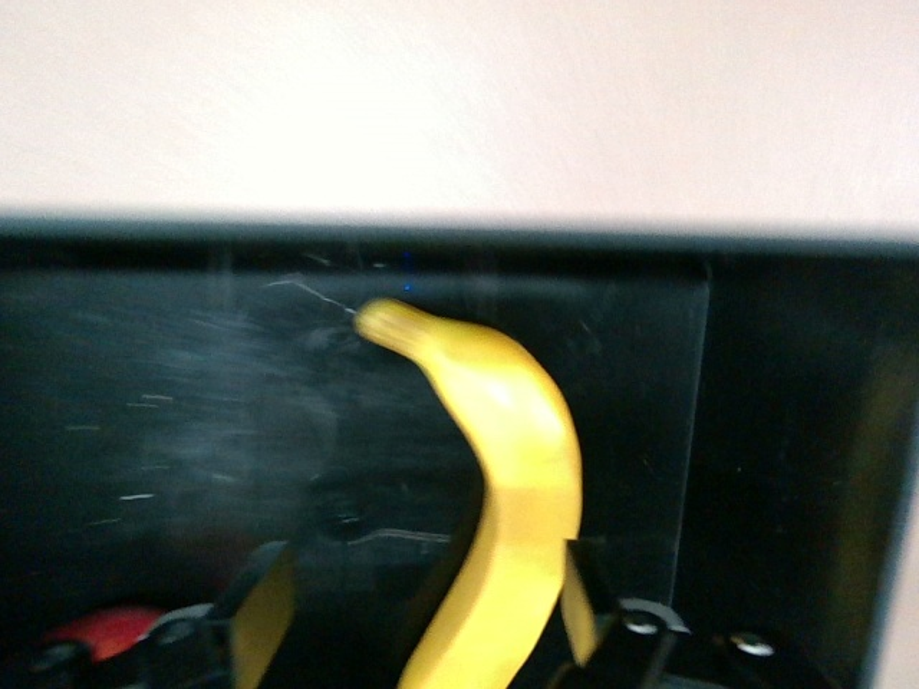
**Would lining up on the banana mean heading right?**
Yes.

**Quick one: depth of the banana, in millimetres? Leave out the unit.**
199

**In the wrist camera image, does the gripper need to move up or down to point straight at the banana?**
up

